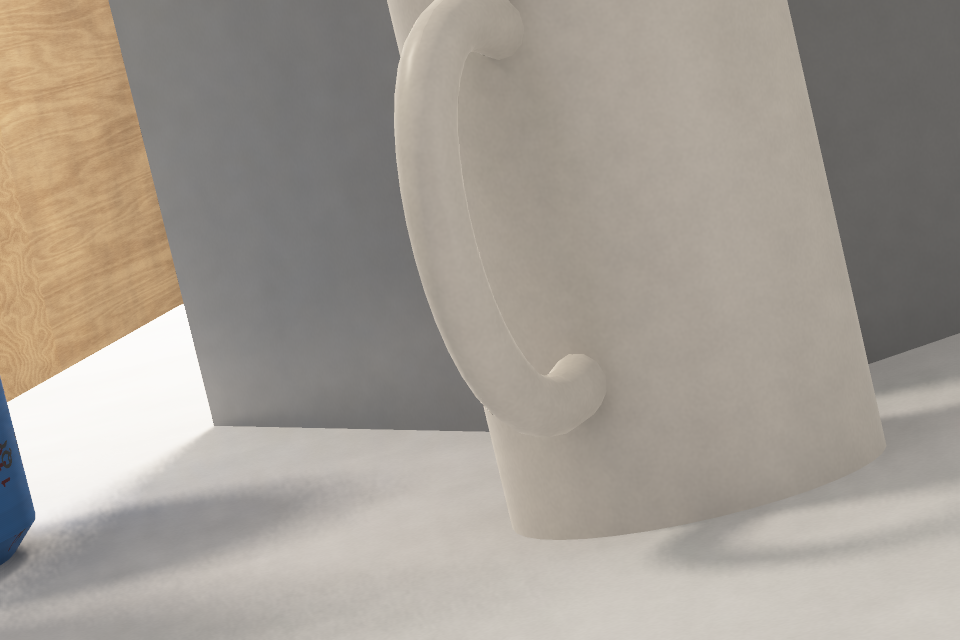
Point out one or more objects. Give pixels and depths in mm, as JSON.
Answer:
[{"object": "mug", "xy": [632, 255], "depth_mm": 503}]

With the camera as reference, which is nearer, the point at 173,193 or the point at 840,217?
the point at 840,217

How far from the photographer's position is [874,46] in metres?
0.630

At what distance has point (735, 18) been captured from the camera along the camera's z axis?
1.662 feet

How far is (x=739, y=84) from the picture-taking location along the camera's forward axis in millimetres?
506

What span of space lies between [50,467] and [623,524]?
0.945 feet

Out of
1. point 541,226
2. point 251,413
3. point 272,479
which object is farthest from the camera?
point 251,413

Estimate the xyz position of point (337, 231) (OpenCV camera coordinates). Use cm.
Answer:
(-3.2, -2.0, 69.1)

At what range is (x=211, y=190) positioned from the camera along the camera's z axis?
0.740 m

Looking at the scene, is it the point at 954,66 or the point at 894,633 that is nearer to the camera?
the point at 894,633

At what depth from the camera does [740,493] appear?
0.507m

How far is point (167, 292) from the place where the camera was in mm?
2981

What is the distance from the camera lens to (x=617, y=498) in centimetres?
51.1

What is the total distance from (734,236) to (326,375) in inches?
8.83

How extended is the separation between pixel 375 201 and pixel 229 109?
6.4 cm

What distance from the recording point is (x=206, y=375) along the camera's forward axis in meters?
0.769

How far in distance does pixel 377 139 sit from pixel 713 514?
18.3 centimetres

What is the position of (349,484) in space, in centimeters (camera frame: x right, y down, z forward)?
(-2.7, 3.4, 63.1)
